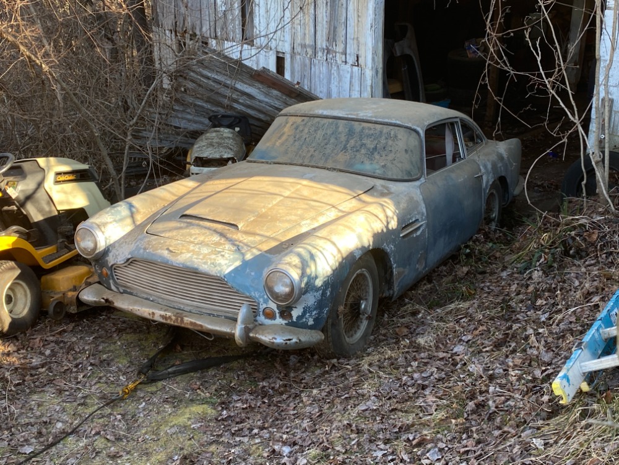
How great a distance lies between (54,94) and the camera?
767 centimetres

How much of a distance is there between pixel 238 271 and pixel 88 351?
1.55 m

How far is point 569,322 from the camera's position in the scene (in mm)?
4441

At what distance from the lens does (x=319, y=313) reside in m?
4.14

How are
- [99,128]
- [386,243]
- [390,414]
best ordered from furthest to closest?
[99,128], [386,243], [390,414]

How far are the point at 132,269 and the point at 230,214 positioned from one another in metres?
0.80

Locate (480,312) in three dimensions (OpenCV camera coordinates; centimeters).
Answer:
(136, 63, 505)

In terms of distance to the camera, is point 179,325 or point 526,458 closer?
point 526,458

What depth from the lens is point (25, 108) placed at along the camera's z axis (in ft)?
25.5

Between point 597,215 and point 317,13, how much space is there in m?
5.19

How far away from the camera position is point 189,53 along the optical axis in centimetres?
823

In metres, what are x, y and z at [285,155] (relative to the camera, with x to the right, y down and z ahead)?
(-0.21, -0.69, 5.72)

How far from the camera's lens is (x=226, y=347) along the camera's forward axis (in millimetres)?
4922

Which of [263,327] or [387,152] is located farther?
[387,152]

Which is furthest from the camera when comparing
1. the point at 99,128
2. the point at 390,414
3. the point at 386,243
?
the point at 99,128

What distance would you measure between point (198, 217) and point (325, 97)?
16.9ft

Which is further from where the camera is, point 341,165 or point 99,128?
point 99,128

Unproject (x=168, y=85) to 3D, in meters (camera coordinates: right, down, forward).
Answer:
(-2.10, -2.19, 9.50)

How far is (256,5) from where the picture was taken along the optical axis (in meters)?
10.2

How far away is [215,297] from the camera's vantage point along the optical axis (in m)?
4.22

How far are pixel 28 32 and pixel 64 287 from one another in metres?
3.13

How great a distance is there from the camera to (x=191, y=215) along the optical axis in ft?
15.5

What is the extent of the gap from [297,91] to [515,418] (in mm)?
6536
